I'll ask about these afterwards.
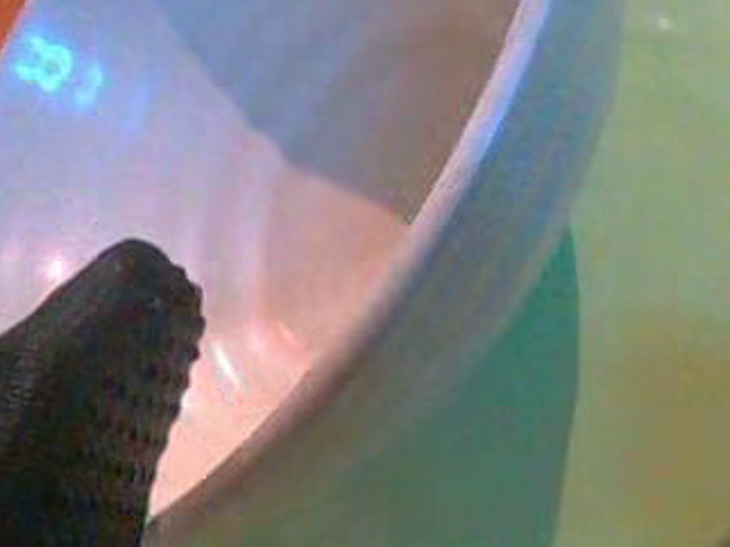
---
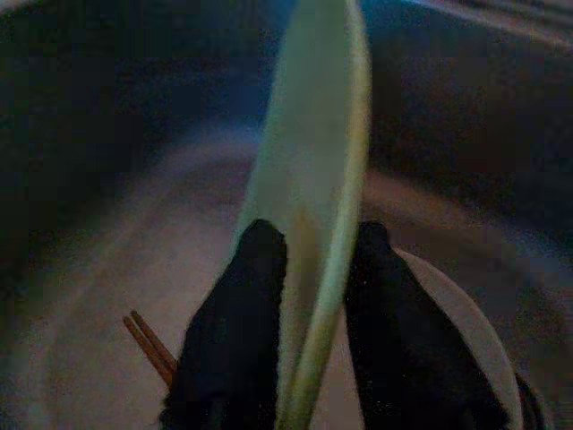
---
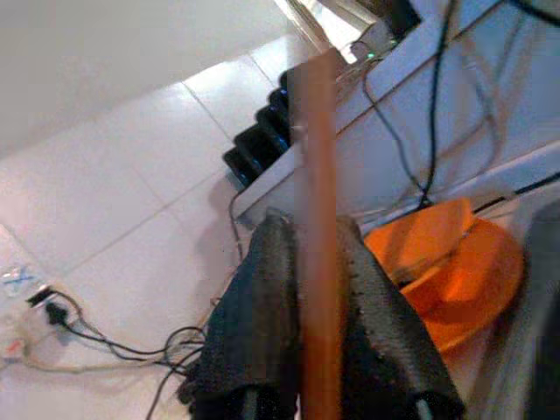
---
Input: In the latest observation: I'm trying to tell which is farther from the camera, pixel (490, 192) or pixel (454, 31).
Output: Out of pixel (490, 192) and pixel (454, 31), the one further from the camera is pixel (490, 192).
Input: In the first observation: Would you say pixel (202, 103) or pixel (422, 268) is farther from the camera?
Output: Of the two, pixel (202, 103) and pixel (422, 268), the farther is pixel (202, 103).
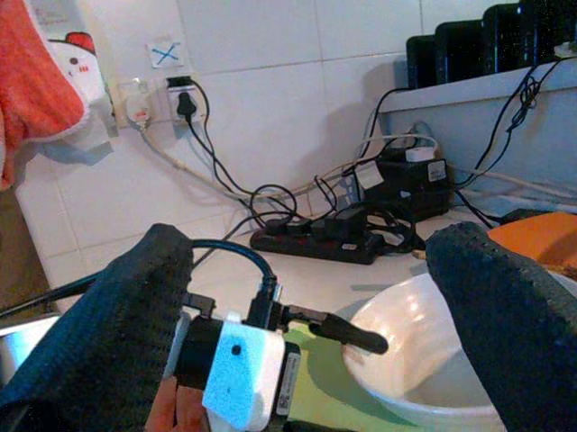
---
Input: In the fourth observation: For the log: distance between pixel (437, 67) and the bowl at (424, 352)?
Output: Between pixel (437, 67) and the bowl at (424, 352), the distance is 0.595 m.
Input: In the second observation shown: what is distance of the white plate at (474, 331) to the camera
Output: From where the picture was taken, the white plate at (474, 331) is about 0.268 m away.
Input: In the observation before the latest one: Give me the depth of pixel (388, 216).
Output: The camera sees pixel (388, 216) at a depth of 0.568 m.
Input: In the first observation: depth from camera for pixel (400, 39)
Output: Relative to the camera, pixel (400, 39) sits at a depth of 0.166 m.
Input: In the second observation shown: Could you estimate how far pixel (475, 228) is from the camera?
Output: From where the picture was taken, pixel (475, 228) is about 0.333 m away.
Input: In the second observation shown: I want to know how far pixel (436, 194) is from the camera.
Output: Looking through the camera, pixel (436, 194) is about 0.338 m away.
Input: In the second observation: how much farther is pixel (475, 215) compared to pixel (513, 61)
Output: The front-to-back separation from pixel (513, 61) back to pixel (475, 215) is 0.080 m.
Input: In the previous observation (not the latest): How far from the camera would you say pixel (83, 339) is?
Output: Pixel (83, 339) lies at roughly 0.677 m from the camera.
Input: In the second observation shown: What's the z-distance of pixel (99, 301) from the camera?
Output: The estimated depth of pixel (99, 301) from the camera is 0.271 m.
